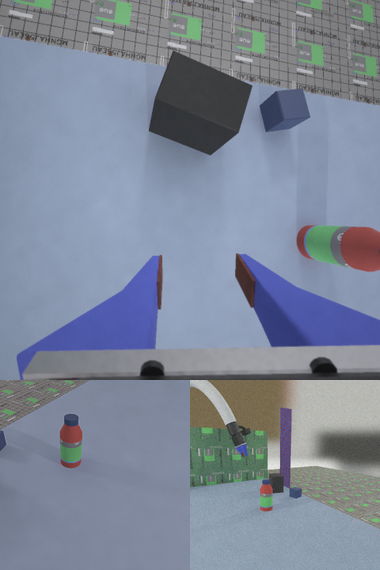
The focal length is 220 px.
[request] What is the depth value of the block at (198, 104)? [cm] Roughly is fine. Return JSON.
[reply] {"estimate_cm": 23}
[request] Determine whether the surface at (154, 26) is located at a distance greater than 50 cm from the camera. Return JSON.
[reply] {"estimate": true}
[request] Find the distance between the cube at (284, 110) and the camera. [cm] Roughly is fine. Return JSON.
[reply] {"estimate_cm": 31}
